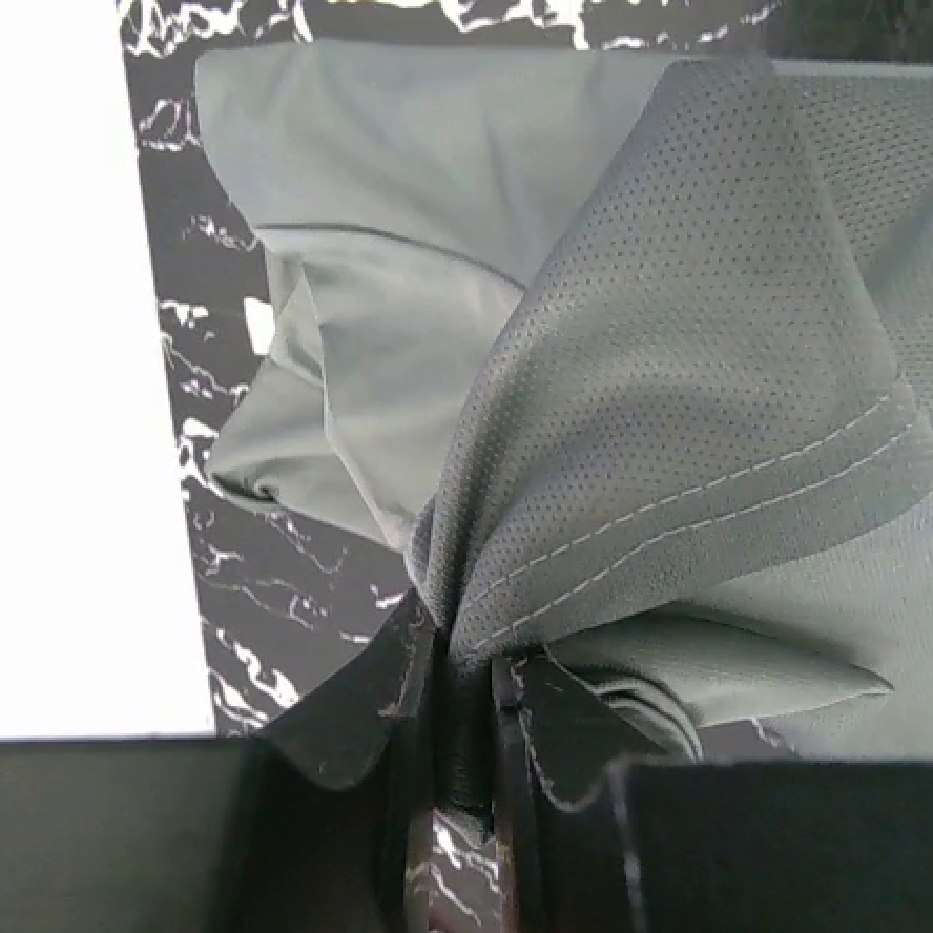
Relative to my fingertips, how far to the side is the grey cloth at [723, 377], in meters? Leave out the unit. Use signs: + is right.
Answer:
+0.04
How much does the wrist need to advance for the fingertips to be even with the grey cloth at [723, 377], in meters? Leave out the unit.
Answer:
0.01
